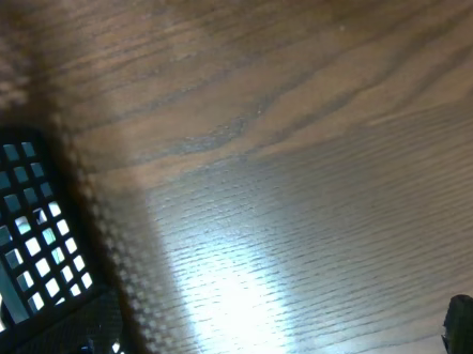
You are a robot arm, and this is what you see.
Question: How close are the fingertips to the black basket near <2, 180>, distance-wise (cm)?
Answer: 16.1 cm

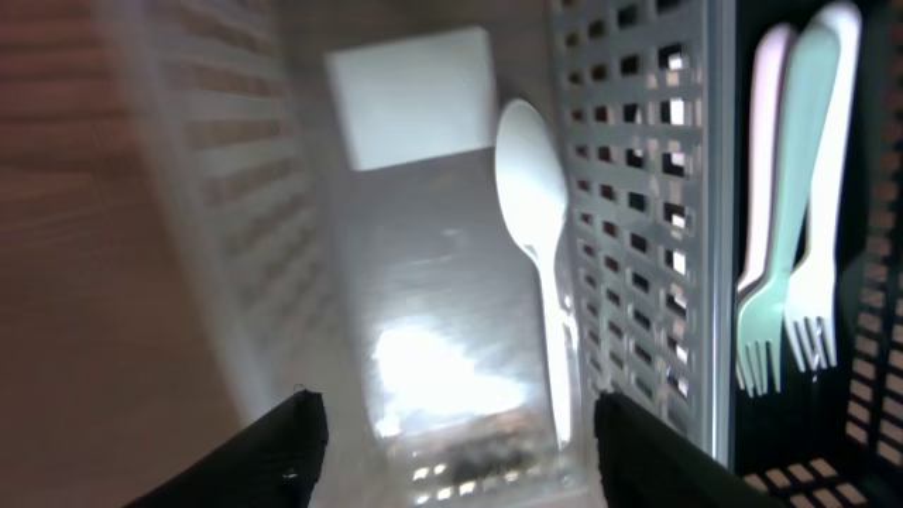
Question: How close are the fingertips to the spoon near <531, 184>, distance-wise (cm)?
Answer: 12.4 cm

